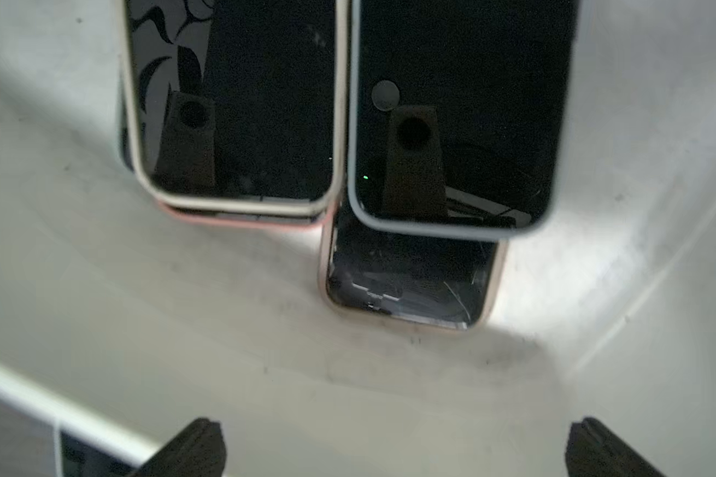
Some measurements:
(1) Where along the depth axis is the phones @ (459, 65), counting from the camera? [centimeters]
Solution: 12.5cm
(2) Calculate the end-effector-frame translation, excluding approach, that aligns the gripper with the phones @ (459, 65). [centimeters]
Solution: 1.6cm to the right and 7.7cm up
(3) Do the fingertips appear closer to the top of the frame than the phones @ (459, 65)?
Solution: no
